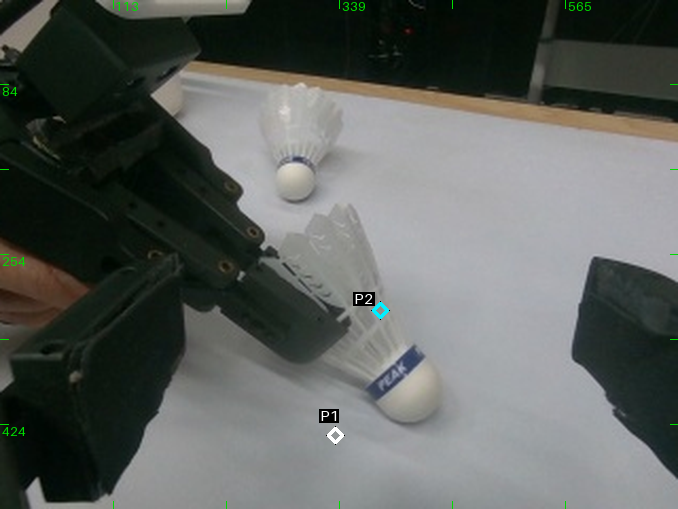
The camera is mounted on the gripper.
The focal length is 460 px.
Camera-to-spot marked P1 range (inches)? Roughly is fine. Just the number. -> 7
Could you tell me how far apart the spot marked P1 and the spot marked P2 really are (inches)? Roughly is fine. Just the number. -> 2
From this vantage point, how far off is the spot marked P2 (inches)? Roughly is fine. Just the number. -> 7
